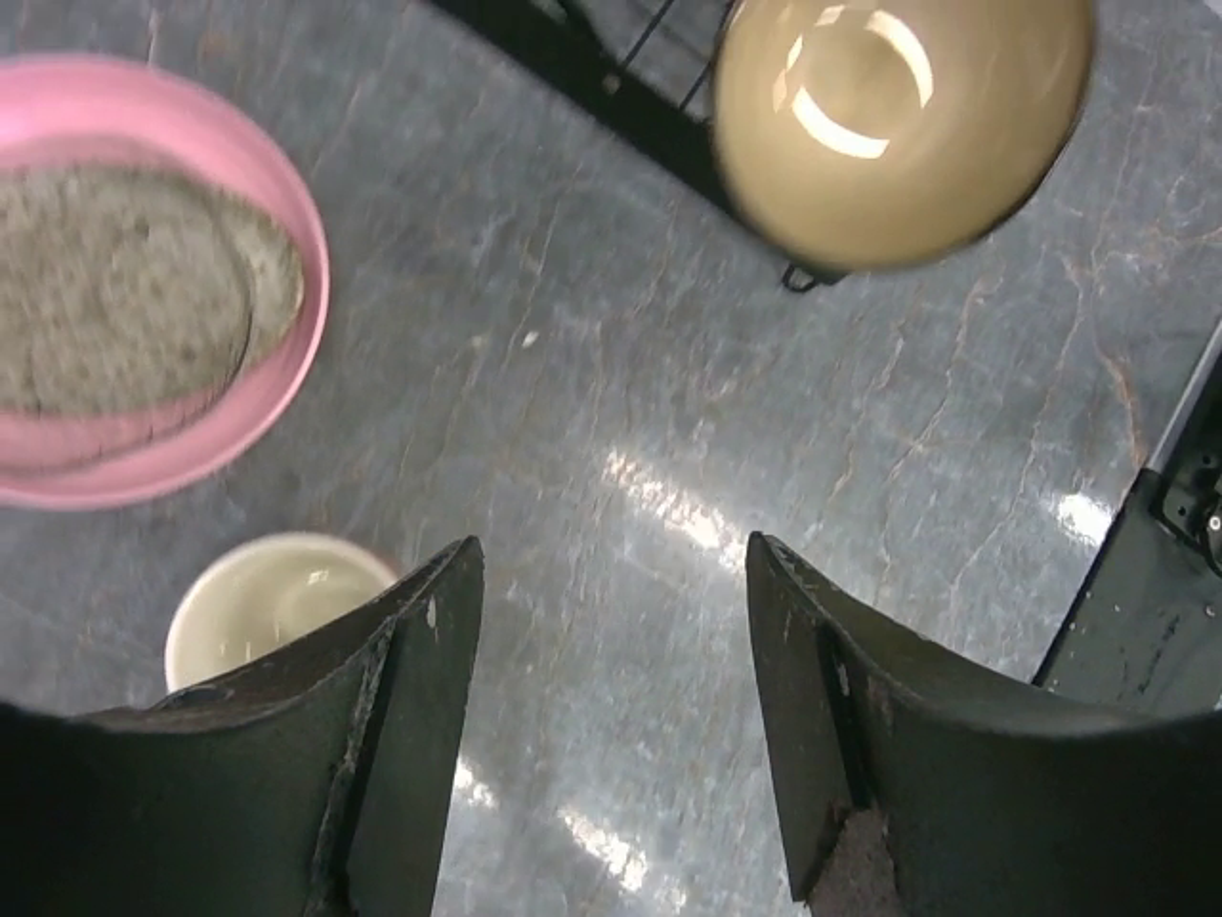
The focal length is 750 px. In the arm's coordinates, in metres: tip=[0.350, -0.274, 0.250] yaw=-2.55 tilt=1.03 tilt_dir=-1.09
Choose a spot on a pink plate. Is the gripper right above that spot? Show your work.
Pink plate: pixel (62, 100)
Where the gripper would land: (535, 564)
Offset right in the picture ≈ -0.217 m
Offset up in the picture ≈ 0.207 m
Picture right, in the arm's axes = (cos(yaw), sin(yaw)) = (cos(-2.55), sin(-2.55)) = (-0.830, -0.558)
Picture up, in the arm's axes = (-sin(yaw), cos(yaw)) = (0.558, -0.830)
Move = offset right × picture right + offset up × picture up = -0.217 × (-0.830, -0.558) + 0.207 × (0.558, -0.830) = (0.296, -0.051) m
Goal = tip + move = (0.350, -0.274) + (0.296, -0.051) = (0.646, -0.325) m
Length of the move = √(0.296² + (-0.051)²) = 0.300 m
Lined up (within 0.02 m)? 0.300 ≥ 0.02, so no
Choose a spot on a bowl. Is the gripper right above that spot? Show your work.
Bowl: pixel (249, 602)
Where the gripper would land: (535, 564)
Offset right in the picture ≈ -0.117 m
Offset up in the picture ≈ -0.016 m
Picture right, in the arm's axes = (cos(yaw), sin(yaw)) = (cos(-2.55), sin(-2.55)) = (-0.830, -0.558)
Picture up, in the arm's axes = (-sin(yaw), cos(yaw)) = (0.558, -0.830)
Move = offset right × picture right + offset up × picture up = -0.117 × (-0.830, -0.558) + (-0.016) × (0.558, -0.830) = (0.088, 0.079) m
Goal = tip + move = (0.350, -0.274) + (0.088, 0.079) = (0.438, -0.195) m
Length of the move = √(0.088² + 0.079²) = 0.118 m
Lined up (within 0.02 m)? 0.118 ≥ 0.02, so no
